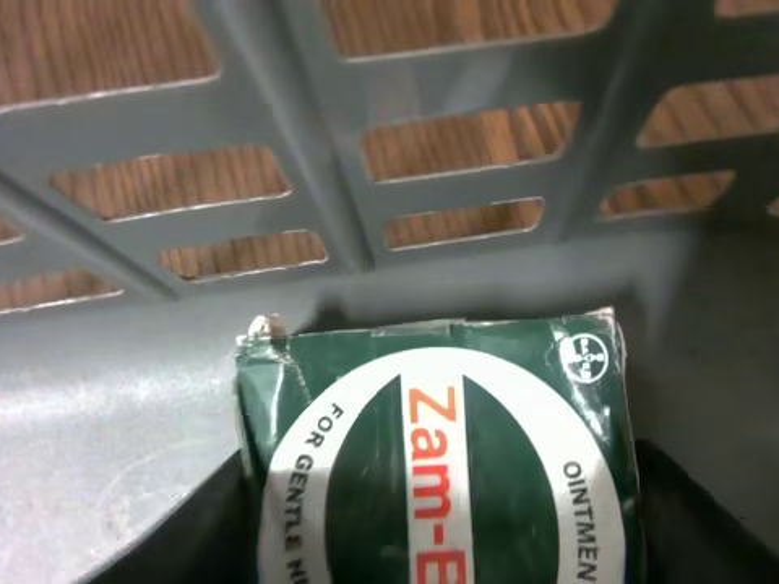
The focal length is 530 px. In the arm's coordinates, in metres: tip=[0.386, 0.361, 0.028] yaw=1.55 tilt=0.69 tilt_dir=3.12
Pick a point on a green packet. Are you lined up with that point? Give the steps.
Green packet: pixel (437, 443)
Spot straight below the gripper: (427, 479)
Gap right in the image ~ 0.002 m
Gap up in the image ~ 0.007 m
Image right, in the arm's axes = (cos(yaw), sin(yaw)) = (cos(1.55), sin(1.55)) = (0.021, 1.000)
Image up, in the arm's axes = (-sin(yaw), cos(yaw)) = (-1.000, 0.021)
Move = gap right * image right + gap up * image up = 0.002 * (0.021, 1.000) + 0.007 * (-1.000, 0.021) = (-0.007, 0.002) m
Goal = tip + move = (0.386, 0.361) + (-0.007, 0.002) = (0.379, 0.363) m
Length of the move = sqrt((-0.007)**2 + 0.002**2) = 0.007 m
Lined up (within 0.02 m)? 0.007 < 0.02, so yes
